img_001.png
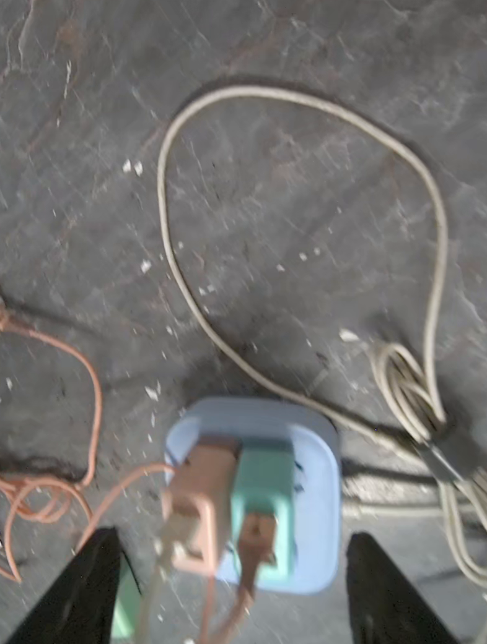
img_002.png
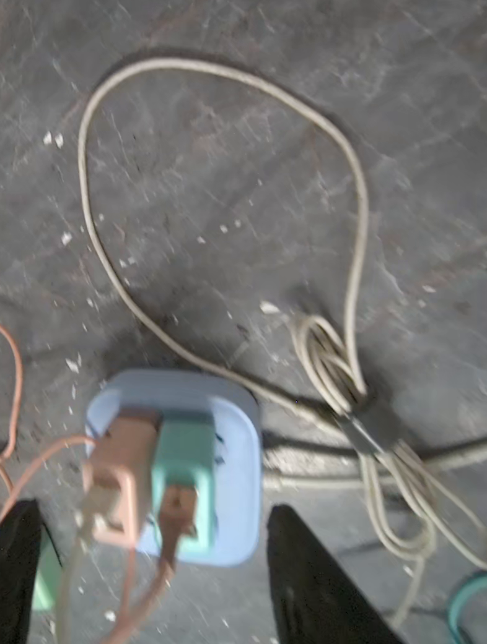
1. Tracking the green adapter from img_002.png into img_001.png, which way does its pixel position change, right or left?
Right.
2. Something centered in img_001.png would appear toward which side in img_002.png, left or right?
Left.
